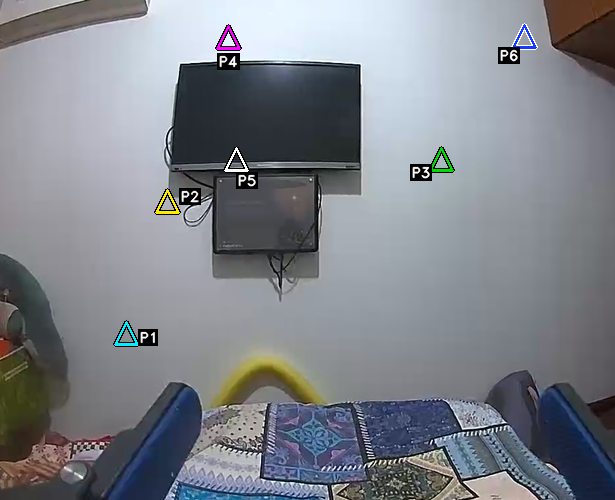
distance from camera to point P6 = 1.66 m
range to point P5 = 1.49 m
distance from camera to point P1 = 1.53 m
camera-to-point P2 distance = 1.54 m
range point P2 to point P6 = 1.85 m
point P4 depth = 1.54 m
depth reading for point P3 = 1.63 m
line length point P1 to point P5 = 0.82 m
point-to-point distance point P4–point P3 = 1.05 m
